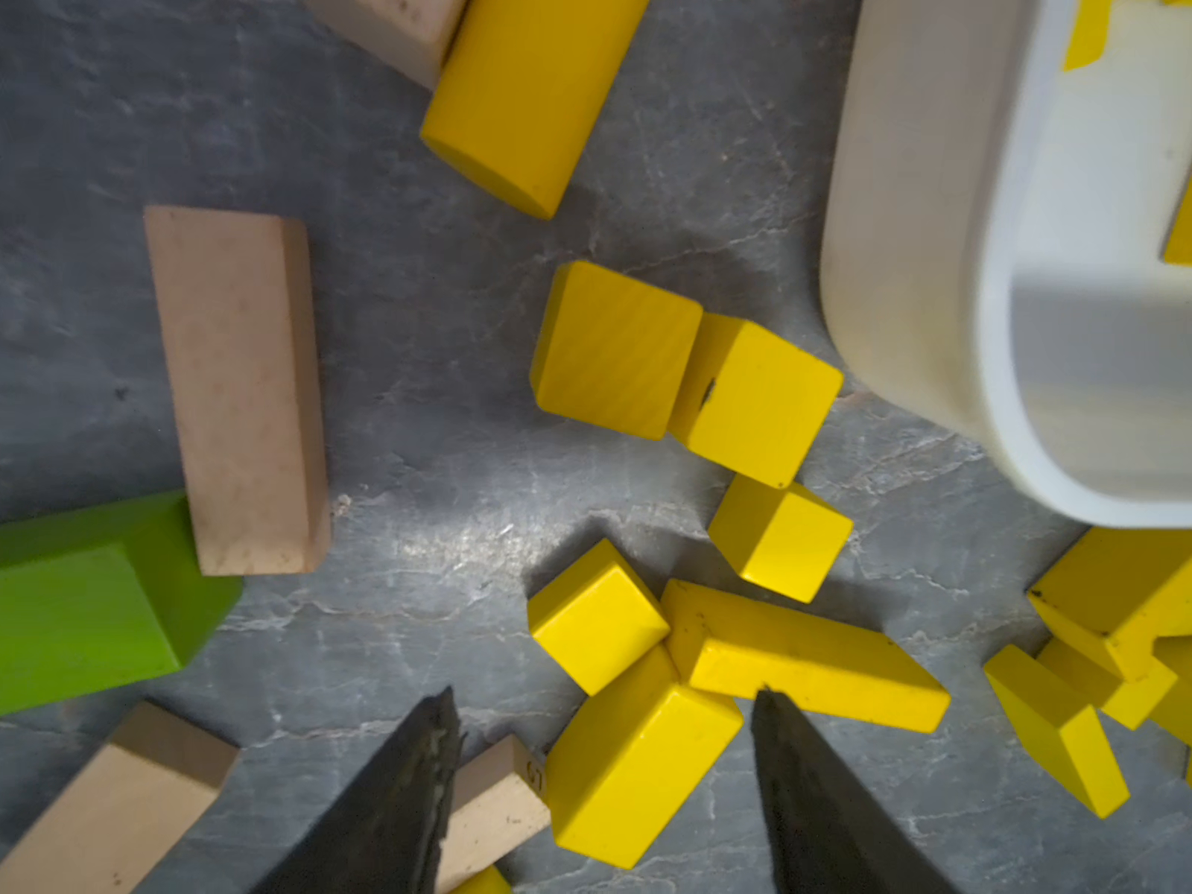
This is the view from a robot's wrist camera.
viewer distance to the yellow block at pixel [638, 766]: 14 centimetres
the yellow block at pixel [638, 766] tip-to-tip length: 6 centimetres
